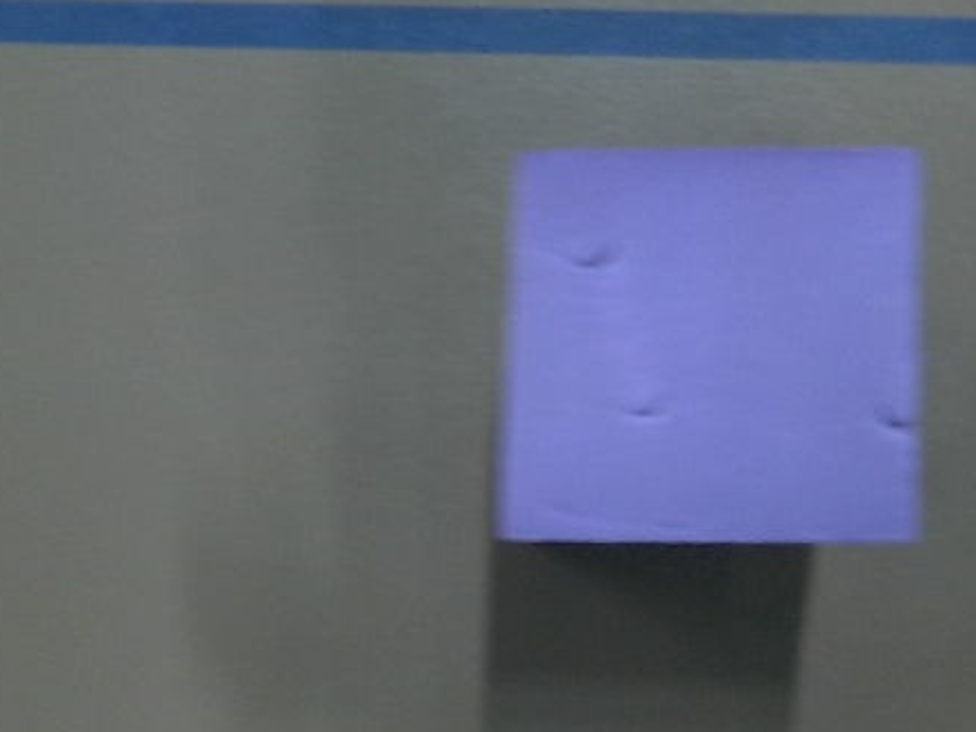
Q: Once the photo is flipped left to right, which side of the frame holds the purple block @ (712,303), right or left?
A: left
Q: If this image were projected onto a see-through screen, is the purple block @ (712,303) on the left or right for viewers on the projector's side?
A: right
